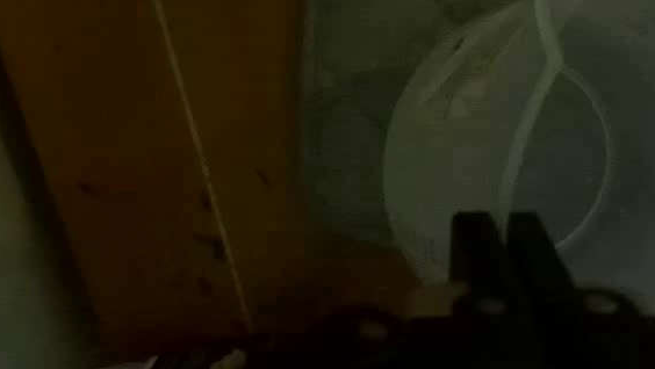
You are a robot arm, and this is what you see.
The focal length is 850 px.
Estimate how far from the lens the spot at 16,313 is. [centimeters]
about 43.9 cm

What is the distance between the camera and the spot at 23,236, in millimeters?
about 444 mm

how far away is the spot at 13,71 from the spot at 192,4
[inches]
about 3.8 in

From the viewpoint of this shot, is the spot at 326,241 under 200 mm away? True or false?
false

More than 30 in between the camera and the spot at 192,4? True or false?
false

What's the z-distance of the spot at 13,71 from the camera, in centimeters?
about 39.6 cm

